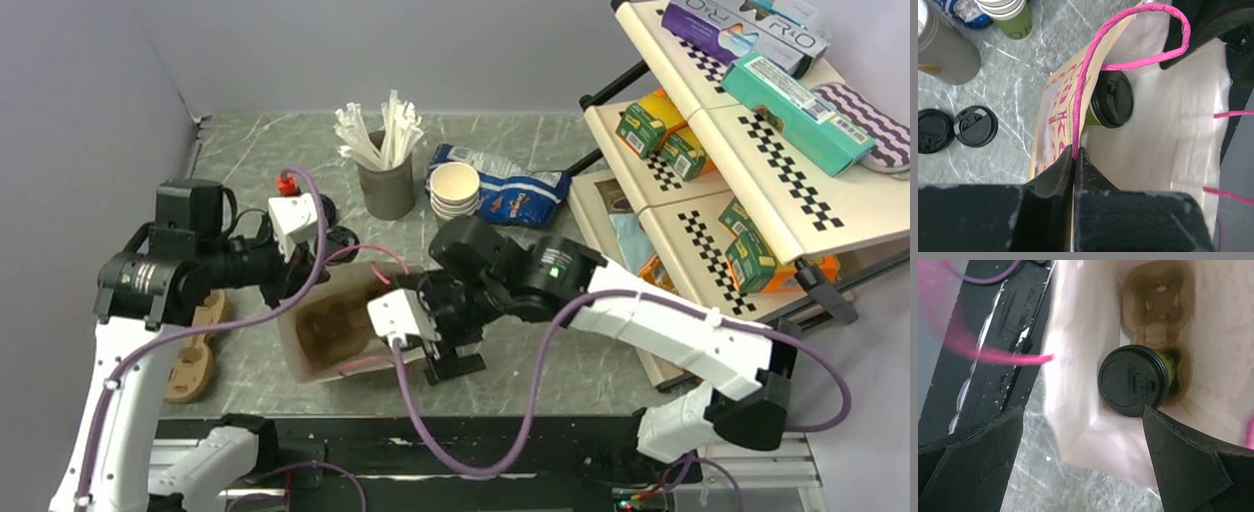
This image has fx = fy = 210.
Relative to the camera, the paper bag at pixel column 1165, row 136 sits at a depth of 10.5 inches.
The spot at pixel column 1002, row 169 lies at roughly 16.8 inches from the camera.
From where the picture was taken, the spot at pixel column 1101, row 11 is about 18.8 inches away.
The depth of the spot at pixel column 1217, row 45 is 8.6 inches.
